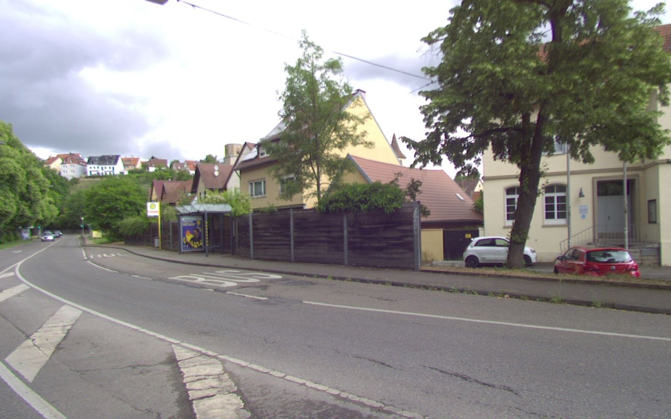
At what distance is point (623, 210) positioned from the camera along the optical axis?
2291 cm

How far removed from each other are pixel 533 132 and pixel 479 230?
56.3 feet

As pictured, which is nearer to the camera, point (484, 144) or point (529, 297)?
point (529, 297)

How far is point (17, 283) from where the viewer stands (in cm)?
1409

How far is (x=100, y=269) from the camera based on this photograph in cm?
2040

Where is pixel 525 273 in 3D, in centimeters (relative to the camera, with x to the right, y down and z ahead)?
(503, 165, 1154)

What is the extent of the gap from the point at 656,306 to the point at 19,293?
14472mm

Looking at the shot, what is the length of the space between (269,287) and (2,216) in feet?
170

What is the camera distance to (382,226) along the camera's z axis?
46.6 feet

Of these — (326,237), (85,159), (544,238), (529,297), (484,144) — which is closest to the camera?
(529,297)

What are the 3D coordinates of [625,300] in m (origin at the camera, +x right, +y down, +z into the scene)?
(5.19, 1.58, 7.74)

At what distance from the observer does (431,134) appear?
49.0ft

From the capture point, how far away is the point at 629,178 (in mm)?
21983

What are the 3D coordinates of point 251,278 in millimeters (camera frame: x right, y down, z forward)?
(-2703, 2166, 14187)

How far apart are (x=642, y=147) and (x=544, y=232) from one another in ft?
35.1

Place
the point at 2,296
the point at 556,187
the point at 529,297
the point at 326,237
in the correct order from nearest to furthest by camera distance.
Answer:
the point at 529,297, the point at 2,296, the point at 326,237, the point at 556,187

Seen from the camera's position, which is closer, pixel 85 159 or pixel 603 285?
pixel 603 285

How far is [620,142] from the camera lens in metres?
13.2

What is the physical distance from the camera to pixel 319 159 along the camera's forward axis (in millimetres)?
15980

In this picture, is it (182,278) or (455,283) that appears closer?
(455,283)

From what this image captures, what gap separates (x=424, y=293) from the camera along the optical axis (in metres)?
9.86

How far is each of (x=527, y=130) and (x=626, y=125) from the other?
9.18ft

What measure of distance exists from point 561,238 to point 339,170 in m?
13.7
